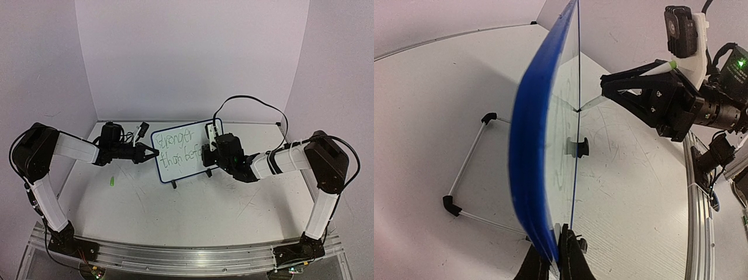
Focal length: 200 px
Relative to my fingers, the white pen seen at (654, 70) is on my right.
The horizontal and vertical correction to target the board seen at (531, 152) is 0.6 centimetres left and 6.4 centimetres up.
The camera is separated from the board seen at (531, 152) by 4.6 centimetres.
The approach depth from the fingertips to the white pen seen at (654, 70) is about 15.0 centimetres.
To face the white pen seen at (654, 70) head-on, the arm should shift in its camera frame up.
